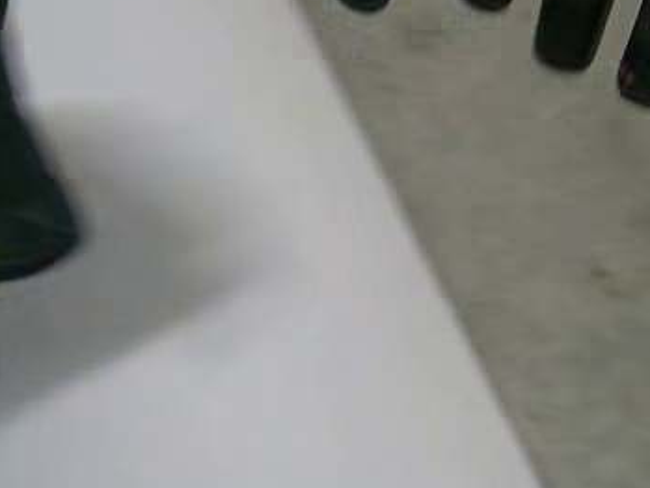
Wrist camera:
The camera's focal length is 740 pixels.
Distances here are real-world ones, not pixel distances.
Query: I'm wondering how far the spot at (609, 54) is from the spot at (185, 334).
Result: 34.7 cm.
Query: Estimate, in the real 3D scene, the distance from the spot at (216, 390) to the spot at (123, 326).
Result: 4.5 cm.
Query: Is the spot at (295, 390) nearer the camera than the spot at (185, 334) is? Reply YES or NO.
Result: NO.
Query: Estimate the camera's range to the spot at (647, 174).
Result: 47.6 cm.
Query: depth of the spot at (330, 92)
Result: 51.8 cm.
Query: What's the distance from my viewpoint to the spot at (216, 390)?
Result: 26.4 cm.
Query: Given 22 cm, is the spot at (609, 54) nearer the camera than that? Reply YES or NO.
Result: NO.
